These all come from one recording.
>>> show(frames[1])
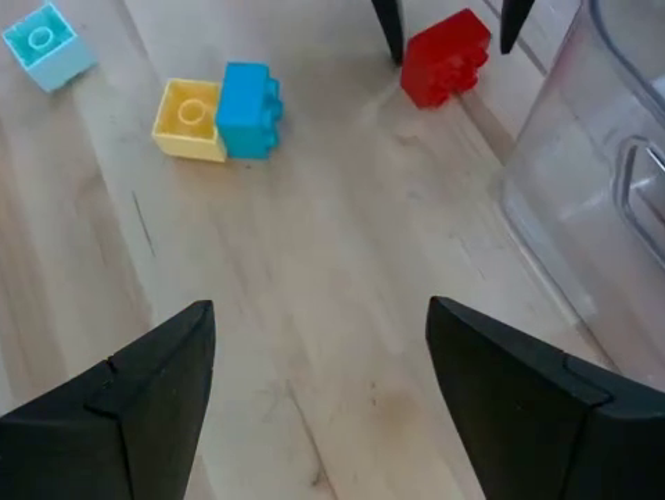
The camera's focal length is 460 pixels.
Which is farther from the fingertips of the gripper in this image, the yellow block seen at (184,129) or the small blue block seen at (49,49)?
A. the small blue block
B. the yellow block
A. the small blue block
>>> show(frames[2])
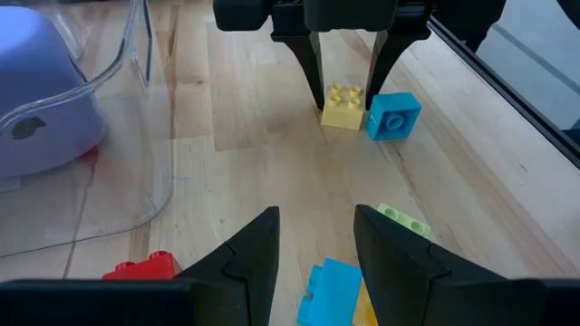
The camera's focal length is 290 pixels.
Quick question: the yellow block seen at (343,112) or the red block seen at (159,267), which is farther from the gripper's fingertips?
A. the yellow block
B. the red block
A. the yellow block
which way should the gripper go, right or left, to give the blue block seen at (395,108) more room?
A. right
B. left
B. left
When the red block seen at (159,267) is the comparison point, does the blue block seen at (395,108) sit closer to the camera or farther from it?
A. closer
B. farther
B. farther
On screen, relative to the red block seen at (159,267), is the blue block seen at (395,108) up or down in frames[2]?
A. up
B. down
A. up
